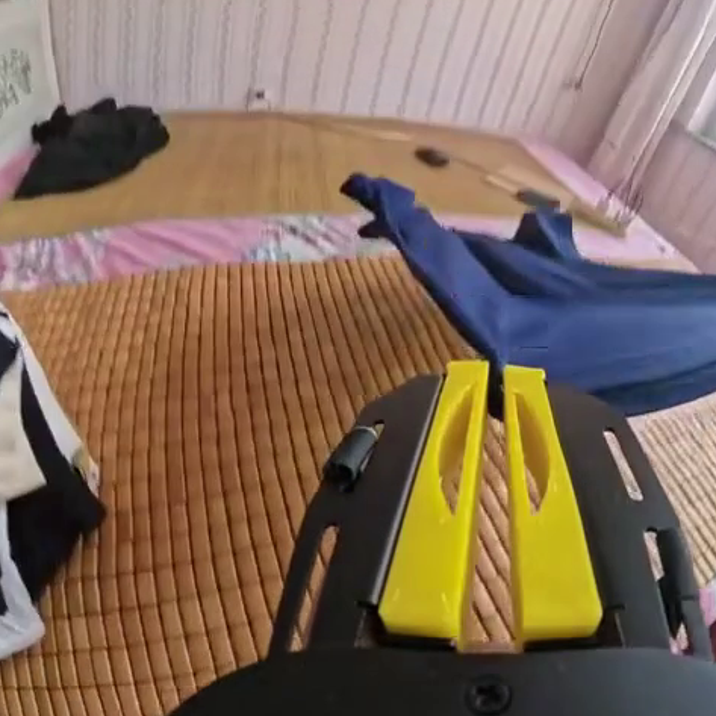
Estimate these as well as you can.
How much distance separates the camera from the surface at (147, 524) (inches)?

About 18.9 inches.

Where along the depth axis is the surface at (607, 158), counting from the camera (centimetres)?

About 176.9 centimetres.

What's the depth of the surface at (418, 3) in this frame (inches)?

About 49.9 inches.

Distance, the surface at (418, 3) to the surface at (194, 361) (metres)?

About 1.488 metres.

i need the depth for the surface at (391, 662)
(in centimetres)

About 5.1 centimetres.

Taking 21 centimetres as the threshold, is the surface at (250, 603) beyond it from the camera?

Yes.

